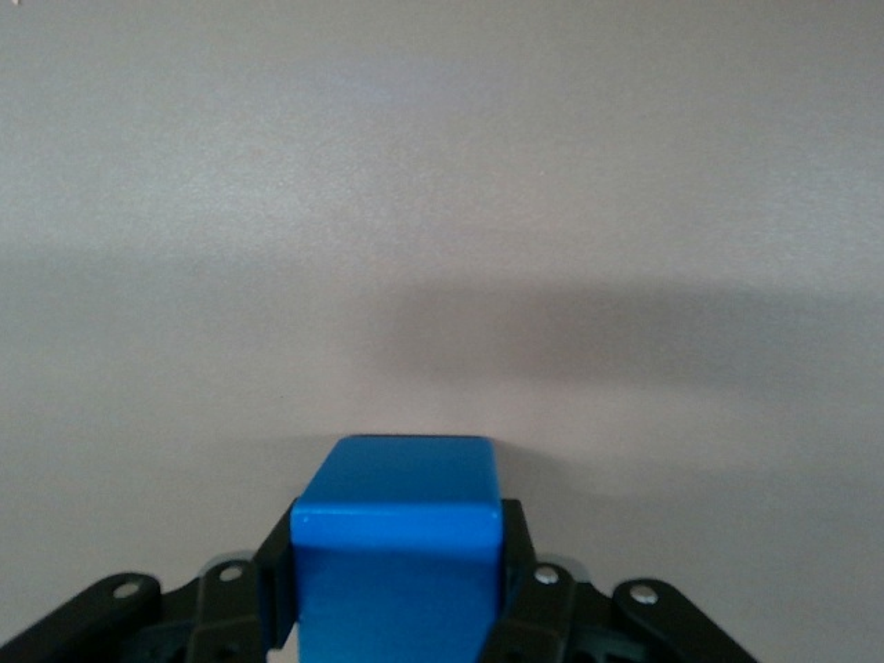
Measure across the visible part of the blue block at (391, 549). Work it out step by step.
True span ~ 4.8 cm
Edge pixels: (294, 549), (500, 549)
Span in the image = 500 - 294 = 206 px
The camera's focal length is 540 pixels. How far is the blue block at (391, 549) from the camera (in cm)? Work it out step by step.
Depth = focal length * true span / span in the image = 540 * 4.8 / 206 = 12.6 cm
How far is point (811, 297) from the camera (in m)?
0.154
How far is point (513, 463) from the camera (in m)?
0.169
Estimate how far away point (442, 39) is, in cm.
15.2
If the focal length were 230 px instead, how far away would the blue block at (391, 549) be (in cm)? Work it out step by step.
Depth = focal length * true span / span in the image = 230 * 4.8 / 206 = 5.4 cm
